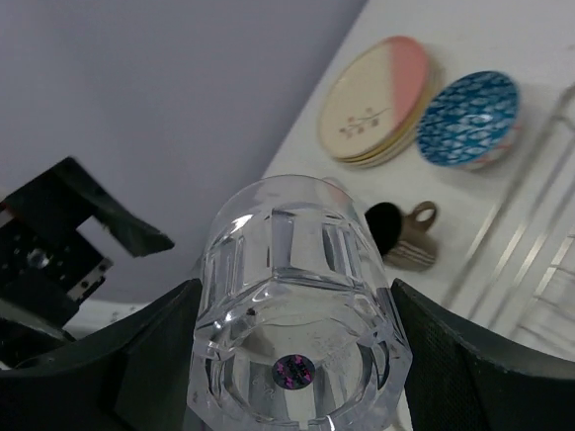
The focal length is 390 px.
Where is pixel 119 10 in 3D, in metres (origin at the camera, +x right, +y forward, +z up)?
(-0.285, 0.667, 0.347)

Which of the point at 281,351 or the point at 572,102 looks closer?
the point at 281,351

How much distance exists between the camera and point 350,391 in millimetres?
106

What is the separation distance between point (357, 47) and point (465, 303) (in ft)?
1.783

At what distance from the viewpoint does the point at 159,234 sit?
0.315 metres

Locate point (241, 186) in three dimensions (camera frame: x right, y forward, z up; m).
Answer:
(-0.106, 0.904, 0.067)

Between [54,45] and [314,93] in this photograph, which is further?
[314,93]

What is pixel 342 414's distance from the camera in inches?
4.20

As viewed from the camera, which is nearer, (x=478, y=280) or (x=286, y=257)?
(x=286, y=257)

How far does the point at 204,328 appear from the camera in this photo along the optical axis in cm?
10.2

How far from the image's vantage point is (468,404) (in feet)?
0.219

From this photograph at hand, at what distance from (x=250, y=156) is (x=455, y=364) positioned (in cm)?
83.4

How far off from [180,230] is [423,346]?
2.768 ft

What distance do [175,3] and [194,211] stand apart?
16.17 inches

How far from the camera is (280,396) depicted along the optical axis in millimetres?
108

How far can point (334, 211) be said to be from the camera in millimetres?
133

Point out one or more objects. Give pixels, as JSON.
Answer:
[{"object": "clear glass tumbler", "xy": [295, 317]}]

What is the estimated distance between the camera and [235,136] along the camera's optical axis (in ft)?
2.784
